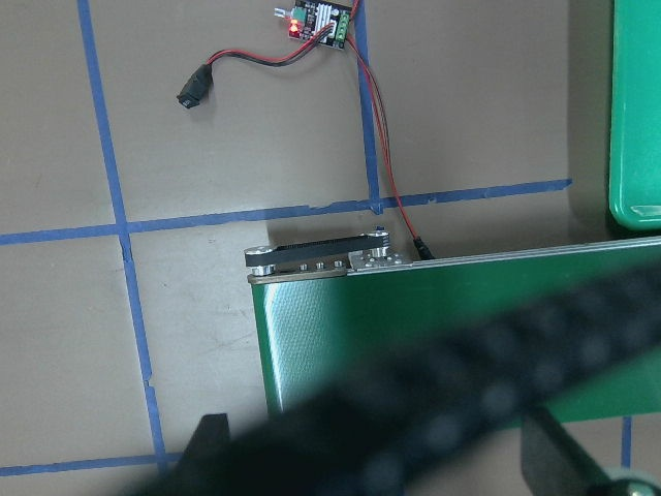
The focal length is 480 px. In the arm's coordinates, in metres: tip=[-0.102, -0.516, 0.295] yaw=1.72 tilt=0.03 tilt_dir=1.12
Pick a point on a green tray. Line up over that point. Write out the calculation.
Green tray: pixel (634, 195)
Where the gripper would land: (344, 284)
Offset right in the image: about 0.274 m
Offset up in the image: about 0.064 m
Image right, in the arm's axes = (cos(yaw), sin(yaw)) = (cos(1.72), sin(1.72)) = (-0.149, 0.989)
Image up, in the arm's axes = (-sin(yaw), cos(yaw)) = (-0.989, -0.149)
Move = offset right * image right + offset up * image up = 0.274 * (-0.149, 0.989) + 0.064 * (-0.989, -0.149) = (-0.104, 0.261) m
Target = tip + move = (-0.102, -0.516) + (-0.104, 0.261) = (-0.206, -0.255) m
Length of the move = sqrt((-0.104)^2 + 0.261^2) = 0.281 m
Already lined up (within 0.02 m)? 0.281 >= 0.02, so no
